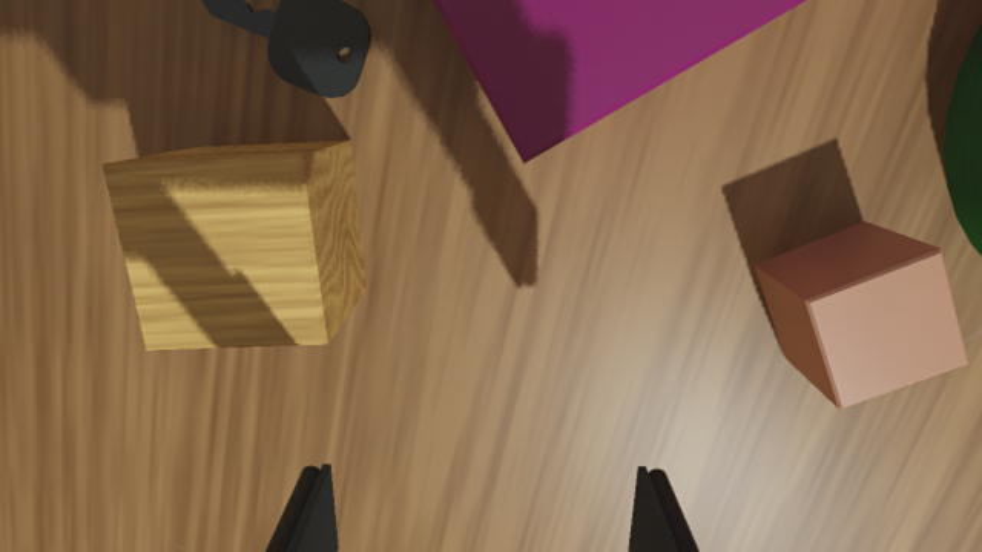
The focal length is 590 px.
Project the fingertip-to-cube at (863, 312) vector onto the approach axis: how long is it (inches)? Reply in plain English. I'd say 1.0 inches.
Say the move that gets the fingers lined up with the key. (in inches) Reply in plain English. Go 1.7 inches left and 3.6 inches up.
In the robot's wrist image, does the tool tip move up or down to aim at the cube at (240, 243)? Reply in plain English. Head up to aim at the cube at (240, 243).
